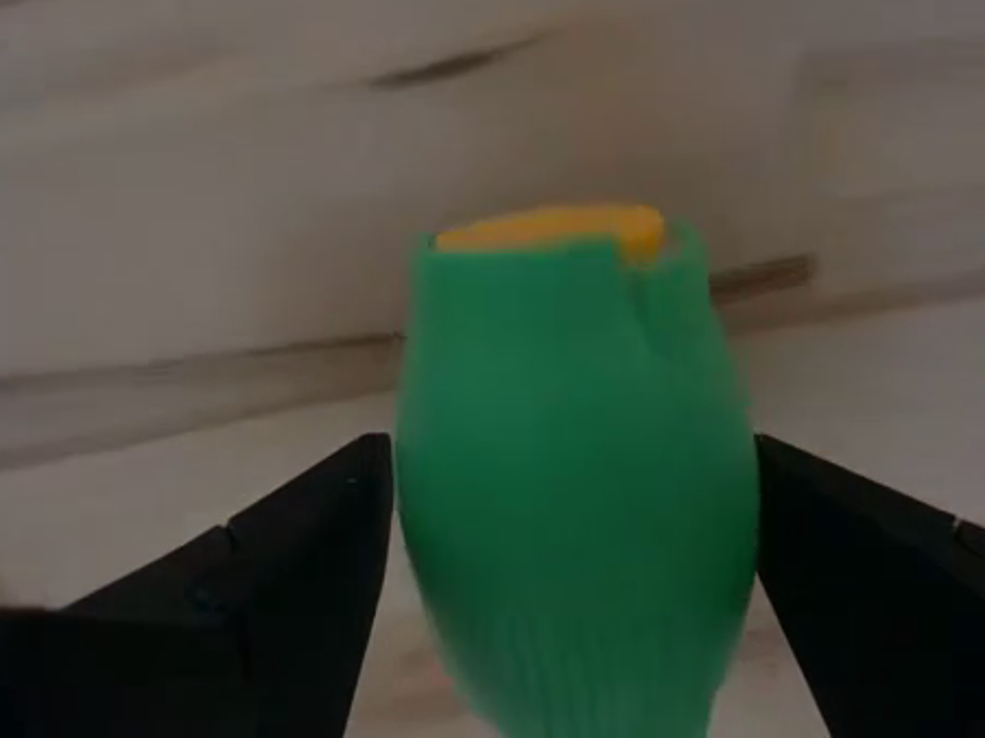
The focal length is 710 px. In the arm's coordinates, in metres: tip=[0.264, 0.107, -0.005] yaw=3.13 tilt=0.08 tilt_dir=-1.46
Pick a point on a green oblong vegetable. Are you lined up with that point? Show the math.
Green oblong vegetable: pixel (575, 477)
Going straight down, the gripper lands at: (568, 475)
Offset right in the image ≈ -0.001 m
Offset up in the image ≈ 0.012 m
Image right, in the arm's axes = (cos(yaw), sin(yaw)) = (cos(3.13), sin(3.13)) = (-1.000, 0.012)
Image up, in the arm's axes = (-sin(yaw), cos(yaw)) = (-0.012, -1.000)
Move = offset right × image right + offset up × image up = -0.001 × (-1.000, 0.012) + 0.012 × (-0.012, -1.000) = (0.001, -0.012) m
Target = tip + move = (0.264, 0.107) + (0.001, -0.012) = (0.265, 0.095) m
Length of the move = √(0.001² + (-0.012)²) = 0.012 m
Lined up (within 0.02 m)? 0.012 < 0.02, so yes
